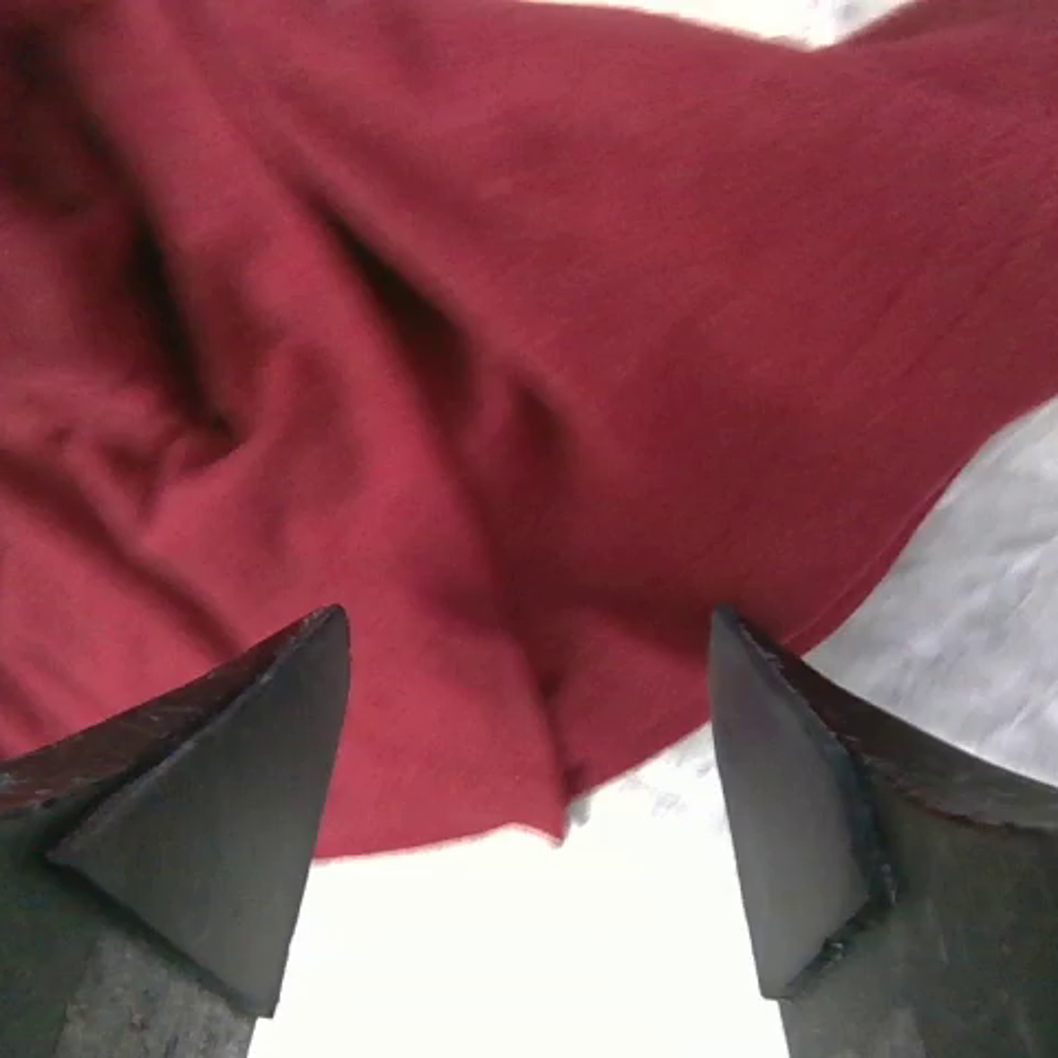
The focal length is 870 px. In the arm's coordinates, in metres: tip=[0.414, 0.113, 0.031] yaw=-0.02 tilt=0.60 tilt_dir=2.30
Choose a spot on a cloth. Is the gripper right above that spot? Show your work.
Cloth: at (433, 314)
Going straight down, the gripper lands at: (571, 581)
Offset right in the image ≈ -0.031 m
Offset up in the image ≈ 0.047 m
Image right, in the arm's axes = (cos(yaw), sin(yaw)) = (cos(-0.02), sin(-0.02)) = (1.000, -0.020)
Image up, in the arm's axes = (-sin(yaw), cos(yaw)) = (0.020, 1.000)
Move = offset right × image right + offset up × image up = -0.031 × (1.000, -0.020) + 0.047 × (0.020, 1.000) = (-0.030, 0.048) m
Goal = tip + move = (0.414, 0.113) + (-0.030, 0.048) = (0.384, 0.161) m
Length of the move = √((-0.030)² + 0.048²) = 0.057 m
Lined up (within 0.02 m)? 0.057 ≥ 0.02, so no
